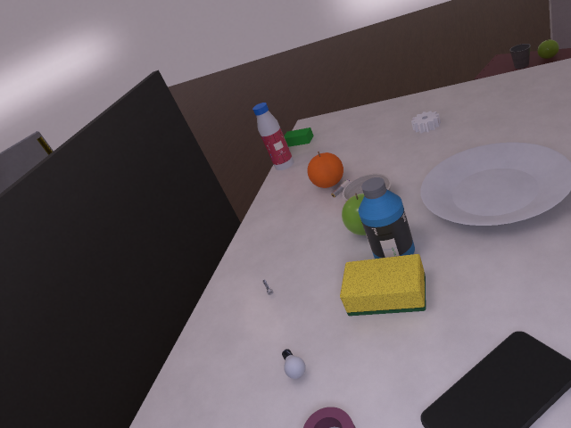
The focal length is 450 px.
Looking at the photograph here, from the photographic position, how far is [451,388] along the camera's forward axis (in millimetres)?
449

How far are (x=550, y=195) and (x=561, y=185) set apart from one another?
2.0 centimetres

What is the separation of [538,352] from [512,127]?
1.544 feet

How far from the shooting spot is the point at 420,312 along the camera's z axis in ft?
1.787

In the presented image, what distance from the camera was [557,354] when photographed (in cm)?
43.6

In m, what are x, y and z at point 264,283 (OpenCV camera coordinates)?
(-0.032, 0.105, 0.686)

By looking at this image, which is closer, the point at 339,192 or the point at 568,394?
the point at 568,394

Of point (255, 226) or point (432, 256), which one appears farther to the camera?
point (255, 226)

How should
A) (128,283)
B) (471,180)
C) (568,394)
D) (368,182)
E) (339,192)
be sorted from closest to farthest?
(568,394), (368,182), (471,180), (339,192), (128,283)

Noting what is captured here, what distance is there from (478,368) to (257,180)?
8.218 feet

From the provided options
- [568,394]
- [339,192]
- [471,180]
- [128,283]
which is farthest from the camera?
[128,283]

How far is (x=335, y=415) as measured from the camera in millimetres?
458

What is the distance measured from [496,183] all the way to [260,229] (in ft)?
1.309

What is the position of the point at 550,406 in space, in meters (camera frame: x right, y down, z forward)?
(0.241, 0.174, 0.408)

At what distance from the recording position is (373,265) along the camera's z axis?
23.00 inches

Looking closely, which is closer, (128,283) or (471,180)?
(471,180)

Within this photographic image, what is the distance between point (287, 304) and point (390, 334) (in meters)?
0.161

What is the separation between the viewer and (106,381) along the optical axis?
0.943 meters

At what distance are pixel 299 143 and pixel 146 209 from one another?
40.9 centimetres

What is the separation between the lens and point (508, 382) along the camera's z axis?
0.432m

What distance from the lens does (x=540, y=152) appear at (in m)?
0.671

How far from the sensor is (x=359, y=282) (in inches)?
22.42

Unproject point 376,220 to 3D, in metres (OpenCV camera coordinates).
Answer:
(0.118, 0.009, 0.582)
